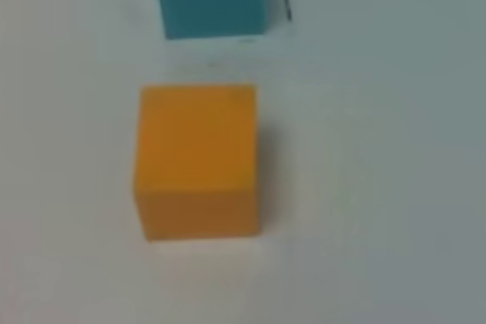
- Is the orange cube at column 195, row 131's width bigger than 8 centimetres?
- No
- What's the z-distance of the orange cube at column 195, row 131 from the camera, in cm?
- About 36.5 centimetres
